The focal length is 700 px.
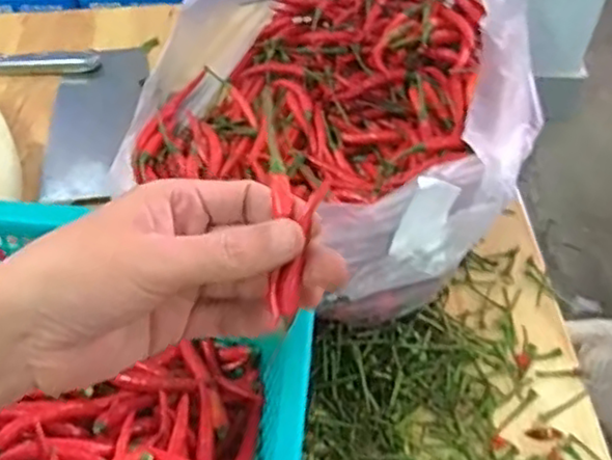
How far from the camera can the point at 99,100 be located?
668 millimetres

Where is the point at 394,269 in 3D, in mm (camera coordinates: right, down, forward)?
(56, 24, 449)

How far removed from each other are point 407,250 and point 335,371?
4.01 inches

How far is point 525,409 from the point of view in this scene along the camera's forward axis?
48.8 cm

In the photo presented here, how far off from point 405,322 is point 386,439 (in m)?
0.085

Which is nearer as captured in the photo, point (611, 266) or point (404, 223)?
point (404, 223)

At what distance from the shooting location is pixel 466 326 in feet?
1.709

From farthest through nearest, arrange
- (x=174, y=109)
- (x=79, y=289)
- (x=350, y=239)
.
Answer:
(x=174, y=109), (x=350, y=239), (x=79, y=289)

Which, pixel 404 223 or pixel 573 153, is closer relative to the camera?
pixel 404 223

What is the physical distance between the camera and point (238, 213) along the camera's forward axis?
32.9cm

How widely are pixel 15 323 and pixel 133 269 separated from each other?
2.03 inches

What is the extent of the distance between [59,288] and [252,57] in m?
0.439

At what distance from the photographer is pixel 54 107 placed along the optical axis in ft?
2.145

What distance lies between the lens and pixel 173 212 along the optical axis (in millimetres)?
316

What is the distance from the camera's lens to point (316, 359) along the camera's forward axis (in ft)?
1.621

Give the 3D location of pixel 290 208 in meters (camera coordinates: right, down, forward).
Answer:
(-0.007, -0.010, 0.312)

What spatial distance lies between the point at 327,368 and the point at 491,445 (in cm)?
11.7

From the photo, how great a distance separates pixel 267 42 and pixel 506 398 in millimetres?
386

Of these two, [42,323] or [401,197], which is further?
[401,197]

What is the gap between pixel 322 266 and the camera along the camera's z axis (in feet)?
0.992

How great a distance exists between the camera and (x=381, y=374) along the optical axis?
48.8cm

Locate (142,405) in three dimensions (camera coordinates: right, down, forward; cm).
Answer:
(-10.0, 10.6, 43.3)

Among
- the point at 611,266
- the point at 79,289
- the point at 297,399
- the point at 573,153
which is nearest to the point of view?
the point at 79,289
